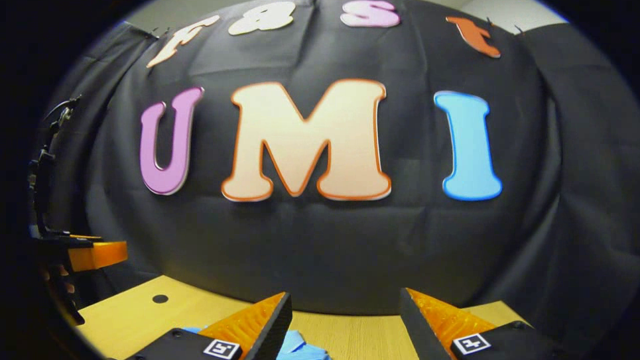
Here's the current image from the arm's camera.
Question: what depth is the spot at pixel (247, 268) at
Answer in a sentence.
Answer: The distance between the lens and the spot at pixel (247, 268) is 451 mm.

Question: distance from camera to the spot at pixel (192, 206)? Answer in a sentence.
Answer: The distance between the camera and the spot at pixel (192, 206) comes out to 471 mm.

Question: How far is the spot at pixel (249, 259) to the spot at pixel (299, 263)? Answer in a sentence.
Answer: The 3D distance between the spot at pixel (249, 259) and the spot at pixel (299, 263) comes to 126 mm.

